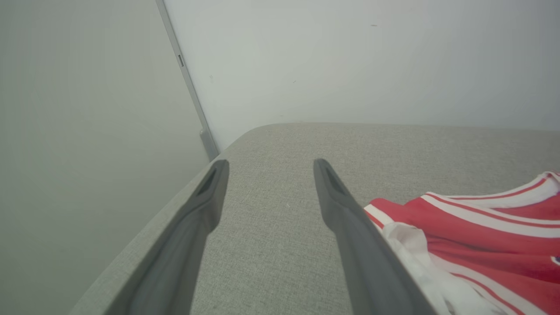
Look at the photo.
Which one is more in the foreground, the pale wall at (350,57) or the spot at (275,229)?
Going with the spot at (275,229).

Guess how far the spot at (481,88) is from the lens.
Roughly 18.2 inches.

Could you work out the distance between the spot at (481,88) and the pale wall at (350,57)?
Just about 11.9 inches.

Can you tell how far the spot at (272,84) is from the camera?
I'd estimate 26.8 inches.

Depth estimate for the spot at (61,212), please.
Its depth is about 18.0 inches.

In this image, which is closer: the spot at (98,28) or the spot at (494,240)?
The spot at (494,240) is closer to the camera.

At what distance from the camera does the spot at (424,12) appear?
I'd estimate 17.3 inches.

